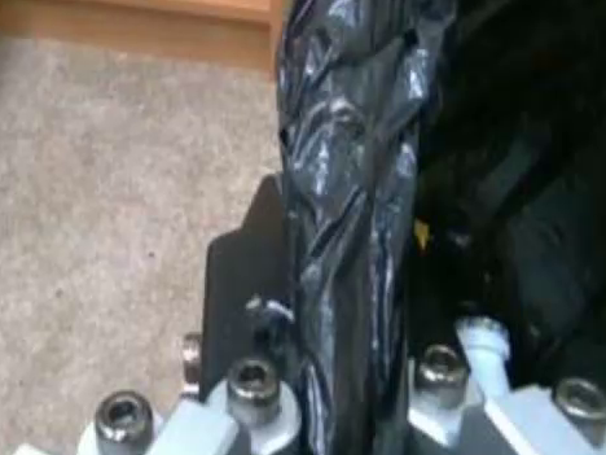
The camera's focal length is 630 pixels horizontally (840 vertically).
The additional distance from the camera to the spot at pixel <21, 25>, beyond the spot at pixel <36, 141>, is 11 centimetres.
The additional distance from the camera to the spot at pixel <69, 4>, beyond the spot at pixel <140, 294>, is 20 centimetres.
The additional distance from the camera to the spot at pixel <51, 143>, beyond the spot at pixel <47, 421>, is 19 centimetres.
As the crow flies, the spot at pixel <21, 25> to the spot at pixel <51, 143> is 19 centimetres.
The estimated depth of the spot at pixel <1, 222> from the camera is 57 centimetres.
